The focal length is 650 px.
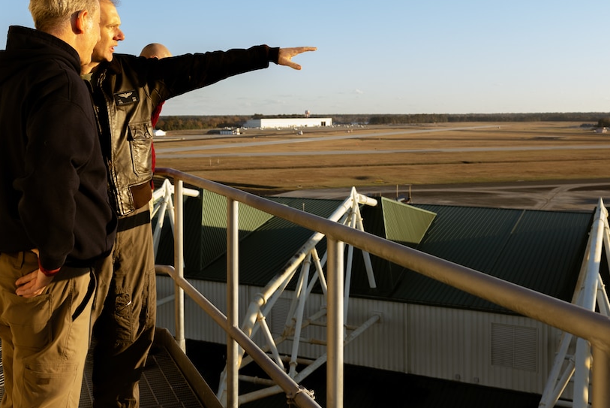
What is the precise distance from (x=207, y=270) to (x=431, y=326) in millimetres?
7402

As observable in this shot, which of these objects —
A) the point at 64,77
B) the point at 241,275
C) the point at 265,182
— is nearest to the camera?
the point at 64,77

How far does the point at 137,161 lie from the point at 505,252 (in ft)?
56.1

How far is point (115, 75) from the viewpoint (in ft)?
11.1

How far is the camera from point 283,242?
69.5 ft

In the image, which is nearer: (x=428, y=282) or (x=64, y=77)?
(x=64, y=77)

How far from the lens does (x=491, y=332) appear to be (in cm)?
1612

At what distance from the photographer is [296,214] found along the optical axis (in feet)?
9.40

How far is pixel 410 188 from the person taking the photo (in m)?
58.4

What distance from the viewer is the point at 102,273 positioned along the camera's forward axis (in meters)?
3.16

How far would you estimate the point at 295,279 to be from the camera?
20.4m

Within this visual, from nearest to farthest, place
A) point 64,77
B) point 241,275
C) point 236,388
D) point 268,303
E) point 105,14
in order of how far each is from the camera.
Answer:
point 64,77, point 105,14, point 236,388, point 268,303, point 241,275

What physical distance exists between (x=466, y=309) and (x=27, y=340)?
1477 cm

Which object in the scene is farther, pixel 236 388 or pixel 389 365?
pixel 389 365

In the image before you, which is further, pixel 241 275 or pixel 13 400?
pixel 241 275

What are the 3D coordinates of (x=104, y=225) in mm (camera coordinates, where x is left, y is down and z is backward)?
(862, 93, -2841)

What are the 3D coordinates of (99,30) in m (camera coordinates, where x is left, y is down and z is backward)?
(0.97, -0.82, -3.09)

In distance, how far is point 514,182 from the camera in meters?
66.8

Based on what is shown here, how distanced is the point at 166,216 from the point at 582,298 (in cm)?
1529

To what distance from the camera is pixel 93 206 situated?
9.13ft

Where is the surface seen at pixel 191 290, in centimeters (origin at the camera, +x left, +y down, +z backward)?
(76, 58, -440)

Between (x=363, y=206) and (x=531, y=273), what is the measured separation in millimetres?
5473

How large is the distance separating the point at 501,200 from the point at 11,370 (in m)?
52.1
